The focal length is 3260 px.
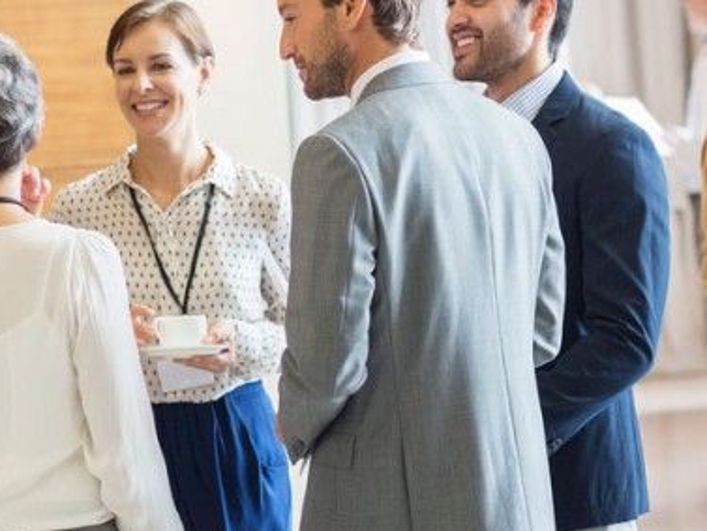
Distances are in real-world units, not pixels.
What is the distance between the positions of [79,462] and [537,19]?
1.25 meters

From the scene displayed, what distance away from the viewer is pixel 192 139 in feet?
18.5

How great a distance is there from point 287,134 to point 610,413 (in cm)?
278

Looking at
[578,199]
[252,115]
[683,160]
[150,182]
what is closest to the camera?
[578,199]

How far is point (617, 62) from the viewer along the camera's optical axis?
17042 millimetres

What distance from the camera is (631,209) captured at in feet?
15.2

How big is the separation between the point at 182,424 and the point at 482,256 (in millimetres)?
1487

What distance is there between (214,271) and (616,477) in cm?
100

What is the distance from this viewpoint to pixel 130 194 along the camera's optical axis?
562cm

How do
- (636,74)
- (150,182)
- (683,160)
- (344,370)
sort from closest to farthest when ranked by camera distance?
1. (344,370)
2. (150,182)
3. (683,160)
4. (636,74)

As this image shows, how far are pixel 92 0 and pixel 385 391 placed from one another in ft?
12.7

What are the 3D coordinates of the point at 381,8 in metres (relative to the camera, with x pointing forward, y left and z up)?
(4.15, -0.04, 0.33)

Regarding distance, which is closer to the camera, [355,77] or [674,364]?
[355,77]

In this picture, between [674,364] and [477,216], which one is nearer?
[477,216]

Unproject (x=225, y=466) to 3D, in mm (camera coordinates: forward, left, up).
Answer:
(5463, 214, -336)

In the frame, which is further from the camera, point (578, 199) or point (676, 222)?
point (676, 222)

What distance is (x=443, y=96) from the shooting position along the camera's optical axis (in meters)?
4.13

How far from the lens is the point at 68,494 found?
13.3ft

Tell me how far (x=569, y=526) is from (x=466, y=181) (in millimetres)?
871

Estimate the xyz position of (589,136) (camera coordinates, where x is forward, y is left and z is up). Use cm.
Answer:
(471, -34, 19)

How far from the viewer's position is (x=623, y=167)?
467 cm

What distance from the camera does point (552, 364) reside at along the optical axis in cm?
472

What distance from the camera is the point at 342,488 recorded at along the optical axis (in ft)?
13.2
